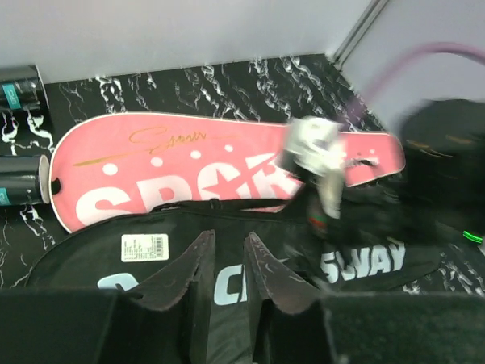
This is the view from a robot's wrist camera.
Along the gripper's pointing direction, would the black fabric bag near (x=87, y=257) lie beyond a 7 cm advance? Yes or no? Yes.
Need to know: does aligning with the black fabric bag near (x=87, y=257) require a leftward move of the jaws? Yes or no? Yes.
